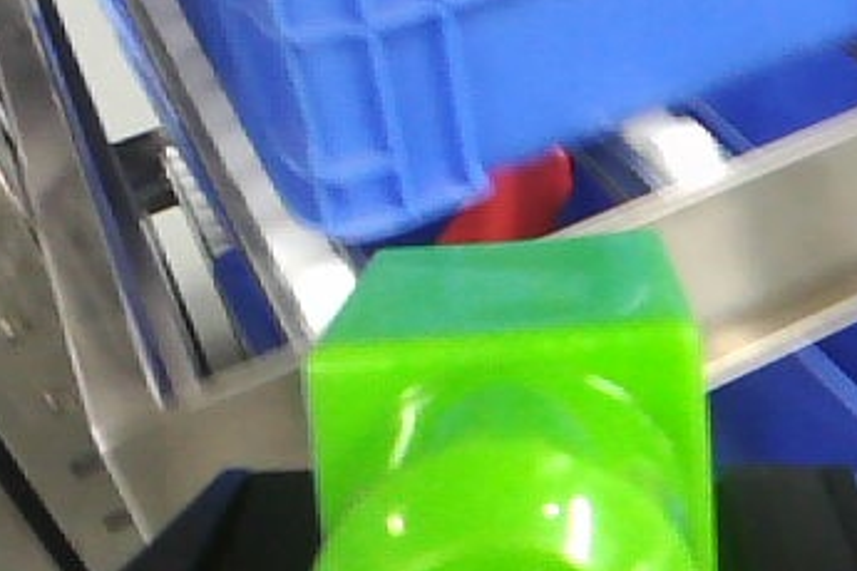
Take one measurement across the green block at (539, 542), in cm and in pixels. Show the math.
Physical span ≈ 2.9 cm
Endpoints: (326, 542), (714, 542)
Span in pixels = 714 − 326 = 388 px
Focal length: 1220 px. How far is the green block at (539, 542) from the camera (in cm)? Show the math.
Depth = focal length × physical span / span in pixels = 1220 × 2.9 / 388 = 9.1 cm
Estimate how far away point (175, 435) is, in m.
0.430
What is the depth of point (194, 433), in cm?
43.4
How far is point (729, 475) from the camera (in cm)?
10.8
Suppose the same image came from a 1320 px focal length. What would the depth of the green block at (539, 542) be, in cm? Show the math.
Depth = focal length × physical span / span in pixels = 1320 × 2.9 / 388 = 9.9 cm
